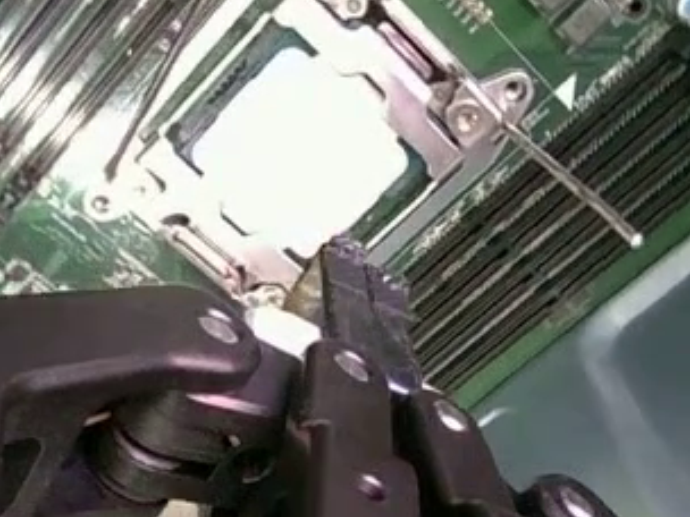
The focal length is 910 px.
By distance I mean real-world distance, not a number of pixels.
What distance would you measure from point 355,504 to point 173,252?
0.167m

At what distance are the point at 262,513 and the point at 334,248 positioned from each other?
2.94 inches

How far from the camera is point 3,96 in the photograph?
222 millimetres

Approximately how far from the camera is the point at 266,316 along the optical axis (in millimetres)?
132

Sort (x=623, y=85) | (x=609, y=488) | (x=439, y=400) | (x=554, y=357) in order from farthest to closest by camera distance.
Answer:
1. (x=554, y=357)
2. (x=623, y=85)
3. (x=609, y=488)
4. (x=439, y=400)

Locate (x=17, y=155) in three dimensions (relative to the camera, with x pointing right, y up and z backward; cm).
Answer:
(-8.4, 2.6, -22.9)

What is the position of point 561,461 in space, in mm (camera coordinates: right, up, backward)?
(54, -51, -225)

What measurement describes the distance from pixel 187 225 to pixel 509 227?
8.5 cm

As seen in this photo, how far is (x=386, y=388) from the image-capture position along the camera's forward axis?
117 millimetres

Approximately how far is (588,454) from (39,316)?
161 millimetres

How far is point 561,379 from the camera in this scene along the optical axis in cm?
24.9

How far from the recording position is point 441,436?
0.383 feet

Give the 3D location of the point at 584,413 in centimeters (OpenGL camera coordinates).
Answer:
(6.1, -4.0, -23.3)

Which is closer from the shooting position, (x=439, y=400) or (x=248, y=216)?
(x=439, y=400)

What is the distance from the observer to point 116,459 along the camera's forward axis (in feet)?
0.338

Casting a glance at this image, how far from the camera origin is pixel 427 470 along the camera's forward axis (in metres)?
0.109

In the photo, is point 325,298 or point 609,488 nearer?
point 325,298

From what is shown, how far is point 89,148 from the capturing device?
0.231 metres

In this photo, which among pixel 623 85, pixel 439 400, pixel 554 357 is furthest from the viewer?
pixel 554 357

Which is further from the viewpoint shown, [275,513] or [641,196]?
[641,196]

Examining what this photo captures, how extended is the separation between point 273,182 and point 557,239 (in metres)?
0.077

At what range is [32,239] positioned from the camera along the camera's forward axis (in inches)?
9.53

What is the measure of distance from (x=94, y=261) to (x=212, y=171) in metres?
0.046
